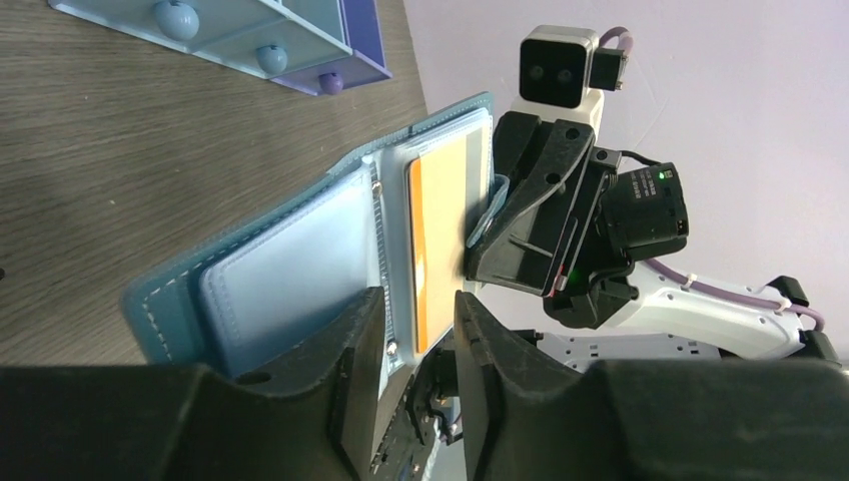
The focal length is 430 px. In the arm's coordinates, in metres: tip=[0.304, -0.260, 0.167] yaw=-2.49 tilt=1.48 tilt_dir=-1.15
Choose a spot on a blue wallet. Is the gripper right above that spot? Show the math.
Blue wallet: pixel (237, 300)
Going straight down, the gripper lands at: (111, 334)
Gap right in the picture ≈ -0.061 m (as if seen from straight overhead; perspective puts the point's pixel right of the landing spot)
Gap up in the picture ≈ -0.019 m (as if seen from straight overhead; perspective puts the point's pixel above the landing spot)
Picture right, in the arm's axes = (cos(yaw), sin(yaw)) = (cos(-2.49), sin(-2.49)) = (-0.795, -0.606)
Picture up, in the arm's axes = (-sin(yaw), cos(yaw)) = (0.606, -0.795)
Move = gap right × picture right + gap up × picture up = -0.061 × (-0.795, -0.606) + (-0.019) × (0.606, -0.795) = (0.037, 0.052) m
New position = tip + move = (0.304, -0.260) + (0.037, 0.052) = (0.341, -0.208) m
Distance to move = √(0.037² + 0.052²) = 0.064 m
Lined up (within 0.02 m)? 0.064 ≥ 0.02, so no
